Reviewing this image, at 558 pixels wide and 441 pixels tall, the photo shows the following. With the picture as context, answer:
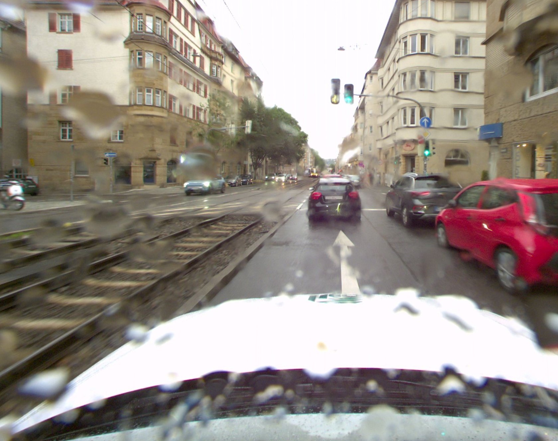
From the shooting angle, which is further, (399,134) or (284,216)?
(399,134)

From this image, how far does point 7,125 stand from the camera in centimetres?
3409

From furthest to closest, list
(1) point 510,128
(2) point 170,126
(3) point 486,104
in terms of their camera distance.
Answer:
(2) point 170,126
(3) point 486,104
(1) point 510,128

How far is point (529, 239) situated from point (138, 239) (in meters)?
7.95

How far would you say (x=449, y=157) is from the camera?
2669 centimetres

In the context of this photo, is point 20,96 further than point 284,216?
Yes

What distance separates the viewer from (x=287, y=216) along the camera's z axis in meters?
11.6

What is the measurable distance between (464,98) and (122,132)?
31.1 meters

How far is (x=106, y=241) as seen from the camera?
27.9ft

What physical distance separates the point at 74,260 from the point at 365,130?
52.0 meters

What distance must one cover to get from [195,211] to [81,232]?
4031 mm

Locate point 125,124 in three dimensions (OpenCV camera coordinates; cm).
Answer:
(-1368, -879, 3095)

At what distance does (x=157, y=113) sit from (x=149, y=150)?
3377mm

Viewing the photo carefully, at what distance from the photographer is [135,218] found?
36.9 ft

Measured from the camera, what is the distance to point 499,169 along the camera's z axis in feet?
37.7

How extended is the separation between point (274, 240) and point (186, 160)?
103 feet

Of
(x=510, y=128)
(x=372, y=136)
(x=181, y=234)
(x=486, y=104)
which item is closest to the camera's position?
(x=181, y=234)

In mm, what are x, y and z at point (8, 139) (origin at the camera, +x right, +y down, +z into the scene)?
(-25213, -7887, 34346)

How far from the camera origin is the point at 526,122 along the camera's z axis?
31.4 feet

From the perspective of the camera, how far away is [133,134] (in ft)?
102

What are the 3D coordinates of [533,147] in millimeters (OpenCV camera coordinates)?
(9410, -2575, 10355)

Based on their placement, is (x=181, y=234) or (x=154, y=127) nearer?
(x=181, y=234)

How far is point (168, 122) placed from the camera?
108 ft
